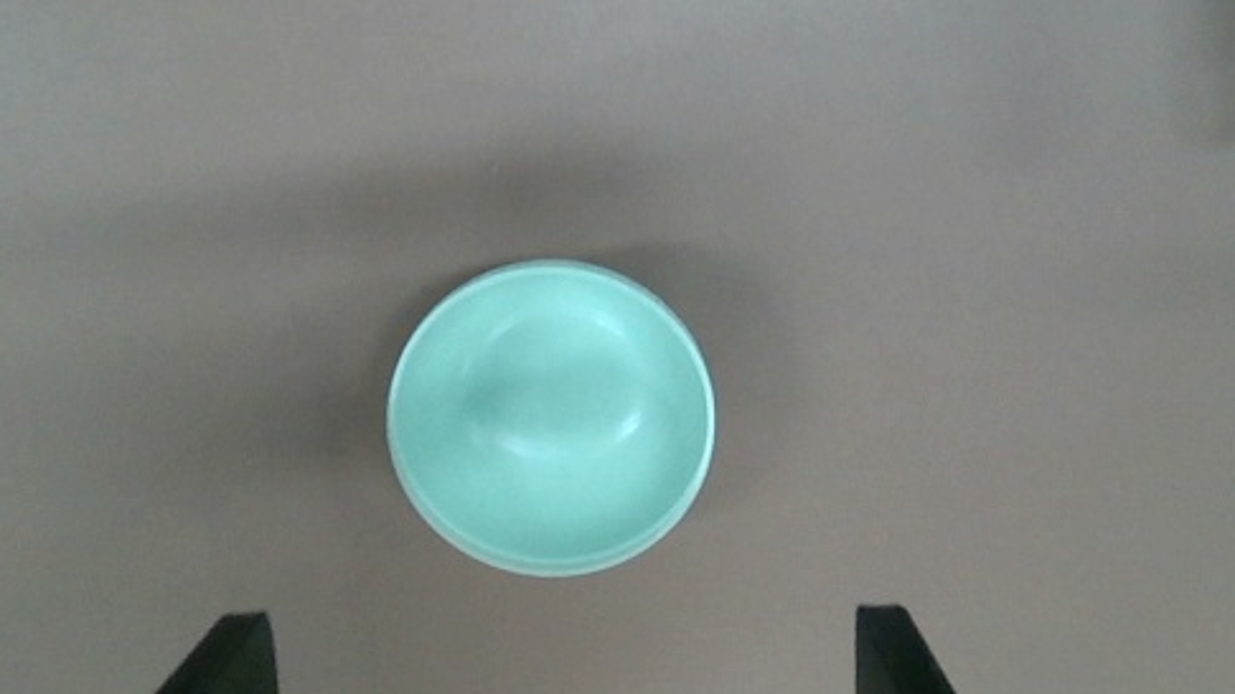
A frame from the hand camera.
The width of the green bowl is 139 mm.
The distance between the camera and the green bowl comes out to 443 mm.
